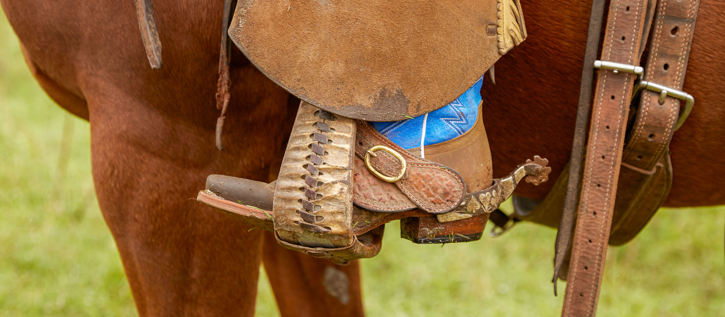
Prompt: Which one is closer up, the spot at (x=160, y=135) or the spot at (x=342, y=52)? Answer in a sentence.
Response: Checking the spot at (x=160, y=135) against the spot at (x=342, y=52), the one with less depth is the spot at (x=342, y=52).

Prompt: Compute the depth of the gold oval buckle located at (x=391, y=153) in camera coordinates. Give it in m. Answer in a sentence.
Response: The gold oval buckle located at (x=391, y=153) sits 0.755 m from the camera.

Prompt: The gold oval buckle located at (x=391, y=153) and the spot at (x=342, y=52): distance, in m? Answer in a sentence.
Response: A string stretched from the gold oval buckle located at (x=391, y=153) to the spot at (x=342, y=52) would measure 0.119 m.

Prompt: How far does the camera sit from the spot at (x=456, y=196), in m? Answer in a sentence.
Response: The camera is separated from the spot at (x=456, y=196) by 0.766 m.

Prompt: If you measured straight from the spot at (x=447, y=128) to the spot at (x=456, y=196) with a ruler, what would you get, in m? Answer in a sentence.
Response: Taking depth into account, the spot at (x=447, y=128) and the spot at (x=456, y=196) are 0.076 m apart.

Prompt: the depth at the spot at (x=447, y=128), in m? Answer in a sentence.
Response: Looking through the camera, the spot at (x=447, y=128) is about 0.782 m away.

